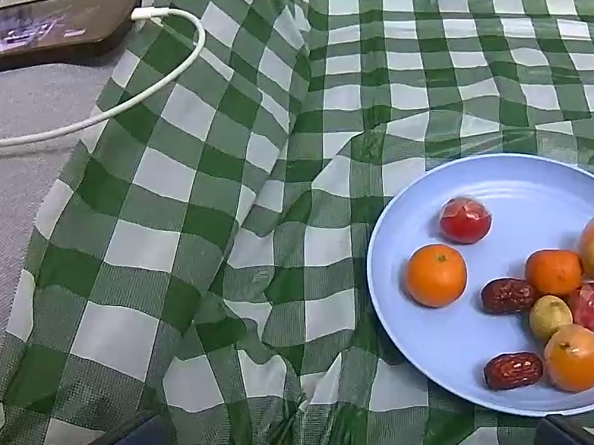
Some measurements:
Question: If the round orange located at (x=437, y=276) started tipping sideways toward the phone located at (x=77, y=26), which side of the round orange located at (x=437, y=276), right or left as the camera sees it, would need a brace?
Answer: left

Question: If the phone should be pushed toward the round orange located at (x=437, y=276), do the fingers go on its left or right side in the camera image?
Answer: left

Question: Treating the picture as a map oriented with north at the top, which is further south: the phone or the round orange located at (x=437, y=276)?
Answer: the round orange

Question: Is this statement true or false: the round orange located at (x=437, y=276) is smaller than the blue plate located at (x=542, y=200) in real life?
Answer: true

Question: Lit by the same flash from equal distance, which of the blue plate located at (x=542, y=200) or the round orange located at (x=437, y=276) would block less of the light?
Answer: the round orange

Question: To find the blue plate located at (x=542, y=200) in a copy of this photo flipped top-to-bottom, should you look on the left or right?
Answer: right

